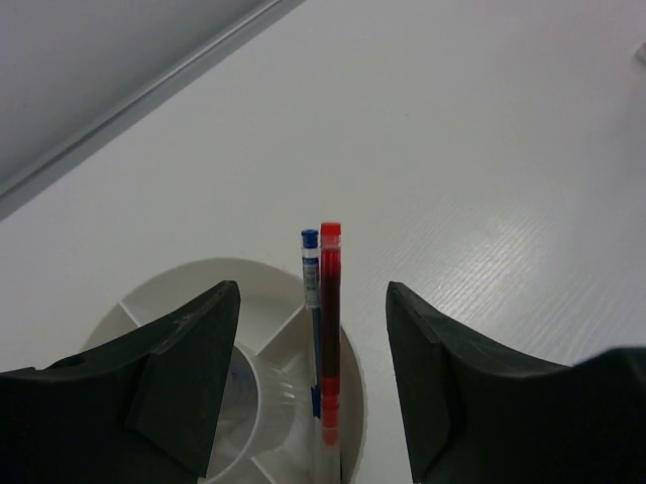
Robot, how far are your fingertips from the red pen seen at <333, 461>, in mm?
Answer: ~93 millimetres
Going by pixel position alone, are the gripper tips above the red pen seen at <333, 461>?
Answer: yes
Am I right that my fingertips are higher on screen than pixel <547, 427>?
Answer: yes
